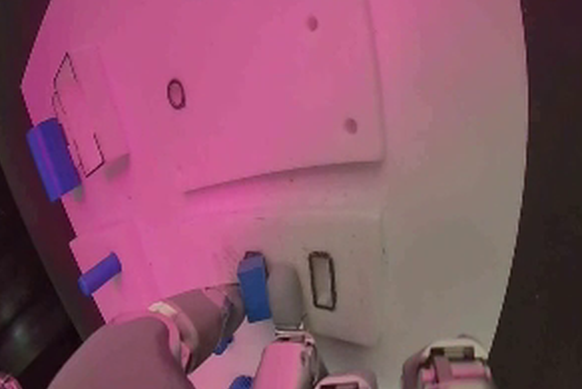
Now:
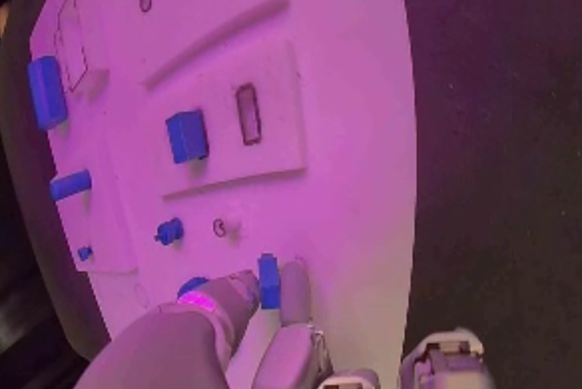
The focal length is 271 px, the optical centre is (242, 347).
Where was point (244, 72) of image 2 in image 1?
[320, 237]
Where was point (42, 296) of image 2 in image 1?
[60, 302]
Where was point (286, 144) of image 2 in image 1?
[361, 324]
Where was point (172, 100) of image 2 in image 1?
[222, 227]
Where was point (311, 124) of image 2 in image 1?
[390, 307]
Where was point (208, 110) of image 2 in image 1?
[271, 259]
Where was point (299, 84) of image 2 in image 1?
[384, 266]
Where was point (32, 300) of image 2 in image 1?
[50, 308]
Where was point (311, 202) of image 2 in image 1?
[378, 367]
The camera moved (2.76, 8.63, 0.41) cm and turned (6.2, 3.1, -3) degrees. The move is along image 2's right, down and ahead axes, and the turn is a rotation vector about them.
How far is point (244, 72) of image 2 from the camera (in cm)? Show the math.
In image 1: (320, 237)
Lens distortion: too large to triangulate
Depth ≈ 10.9 cm
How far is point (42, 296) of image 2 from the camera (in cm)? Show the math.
In image 1: (60, 302)
Lens distortion: too large to triangulate
Depth ≈ 94.5 cm
